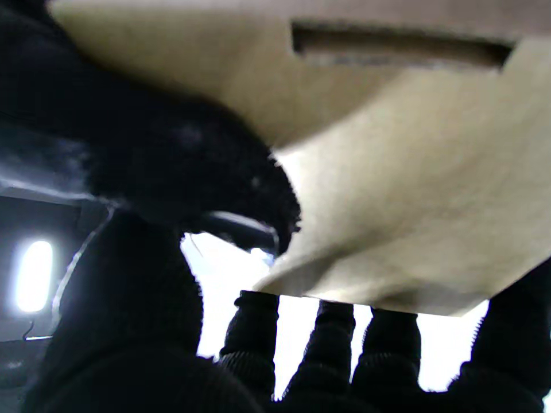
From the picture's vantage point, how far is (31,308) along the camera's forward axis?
2.789 m

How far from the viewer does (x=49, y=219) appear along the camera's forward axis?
3975 mm

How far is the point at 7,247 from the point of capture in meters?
3.412

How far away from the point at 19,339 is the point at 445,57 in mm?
3738

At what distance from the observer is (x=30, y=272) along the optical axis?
292.2cm

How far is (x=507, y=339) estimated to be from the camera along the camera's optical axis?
83mm

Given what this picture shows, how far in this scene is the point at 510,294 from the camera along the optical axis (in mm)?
90

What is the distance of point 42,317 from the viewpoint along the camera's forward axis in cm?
280.8

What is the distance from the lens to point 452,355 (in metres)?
0.441

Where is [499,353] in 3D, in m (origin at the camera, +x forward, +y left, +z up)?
(0.081, -0.063, -0.042)

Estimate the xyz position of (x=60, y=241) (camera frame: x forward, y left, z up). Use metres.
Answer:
(3.883, 2.505, -0.413)

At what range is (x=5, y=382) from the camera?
8.679 ft

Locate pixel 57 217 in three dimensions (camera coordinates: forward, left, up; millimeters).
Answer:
(4060, 2650, -137)

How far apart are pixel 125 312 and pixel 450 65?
67mm
